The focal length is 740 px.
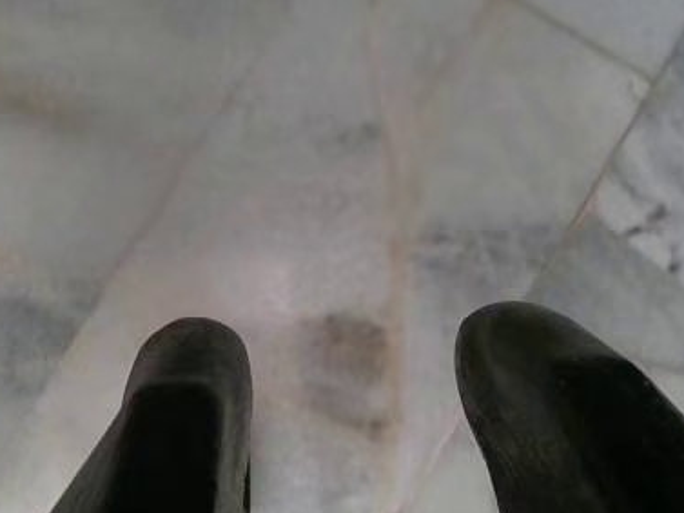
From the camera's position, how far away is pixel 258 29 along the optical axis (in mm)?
638

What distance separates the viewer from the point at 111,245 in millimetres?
605

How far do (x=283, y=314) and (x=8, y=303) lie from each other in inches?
9.15

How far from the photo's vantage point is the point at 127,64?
0.62 meters

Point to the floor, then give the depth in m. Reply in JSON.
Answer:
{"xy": [48, 116], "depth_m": 0.609}

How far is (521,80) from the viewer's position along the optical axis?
0.67 meters

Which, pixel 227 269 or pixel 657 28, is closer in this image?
pixel 227 269

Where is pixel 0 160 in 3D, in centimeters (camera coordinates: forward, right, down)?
(60.1, -28.9, -8.2)

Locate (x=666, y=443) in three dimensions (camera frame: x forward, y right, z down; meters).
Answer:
(0.068, 0.029, 0.017)

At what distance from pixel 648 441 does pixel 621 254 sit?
633 millimetres

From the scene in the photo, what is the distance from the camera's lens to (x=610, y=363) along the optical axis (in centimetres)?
8.0

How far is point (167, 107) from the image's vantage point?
0.62m

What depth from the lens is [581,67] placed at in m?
0.68

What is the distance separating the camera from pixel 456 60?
660 millimetres

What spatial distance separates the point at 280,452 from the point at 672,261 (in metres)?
0.38

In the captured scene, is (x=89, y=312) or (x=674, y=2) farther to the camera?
(x=674, y=2)

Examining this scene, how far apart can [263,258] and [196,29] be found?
0.668 feet
